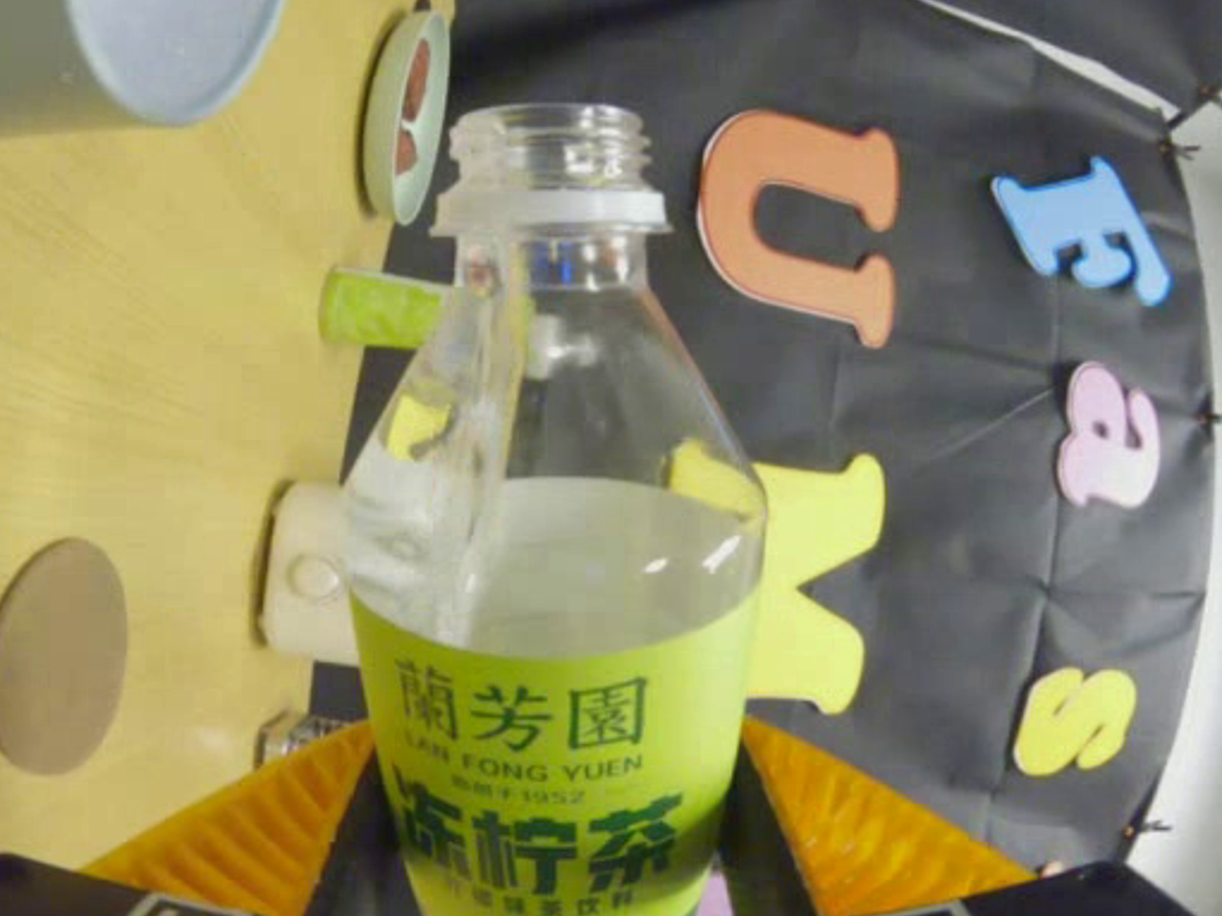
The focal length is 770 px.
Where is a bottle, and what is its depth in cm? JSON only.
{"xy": [553, 493], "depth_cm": 9.4}
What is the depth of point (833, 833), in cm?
9.4
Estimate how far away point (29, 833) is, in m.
0.195
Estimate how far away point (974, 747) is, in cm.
84.2
